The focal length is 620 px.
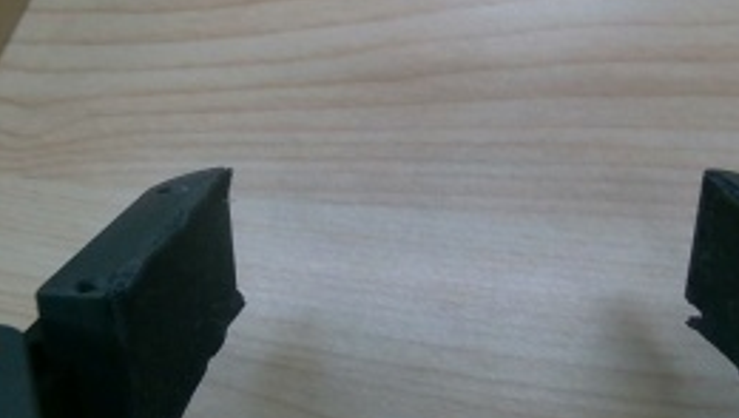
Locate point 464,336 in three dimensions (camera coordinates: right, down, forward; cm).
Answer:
(1.8, 2.4, 11.7)

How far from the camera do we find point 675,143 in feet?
0.424

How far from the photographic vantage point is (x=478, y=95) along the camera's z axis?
0.459ft

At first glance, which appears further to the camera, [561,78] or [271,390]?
[561,78]

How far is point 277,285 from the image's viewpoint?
0.125 m

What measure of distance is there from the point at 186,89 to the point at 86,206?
0.035 meters

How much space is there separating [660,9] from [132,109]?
13.1 cm

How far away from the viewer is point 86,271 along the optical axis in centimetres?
6.9

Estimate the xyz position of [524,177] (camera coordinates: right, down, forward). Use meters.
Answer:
(0.033, -0.007, 0.130)

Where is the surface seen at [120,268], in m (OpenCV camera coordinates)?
(-0.026, 0.006, 0.068)

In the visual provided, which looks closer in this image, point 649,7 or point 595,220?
point 595,220

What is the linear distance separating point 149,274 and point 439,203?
0.234ft

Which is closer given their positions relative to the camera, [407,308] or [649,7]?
[407,308]

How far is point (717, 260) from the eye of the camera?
3.29 inches

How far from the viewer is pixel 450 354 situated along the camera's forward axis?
0.115 meters

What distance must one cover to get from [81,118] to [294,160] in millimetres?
53

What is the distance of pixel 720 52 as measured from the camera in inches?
5.44

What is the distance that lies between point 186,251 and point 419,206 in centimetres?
6.1

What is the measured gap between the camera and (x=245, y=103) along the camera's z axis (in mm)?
145

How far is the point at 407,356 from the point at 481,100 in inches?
2.36

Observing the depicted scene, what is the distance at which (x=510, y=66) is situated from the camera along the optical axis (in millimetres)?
143
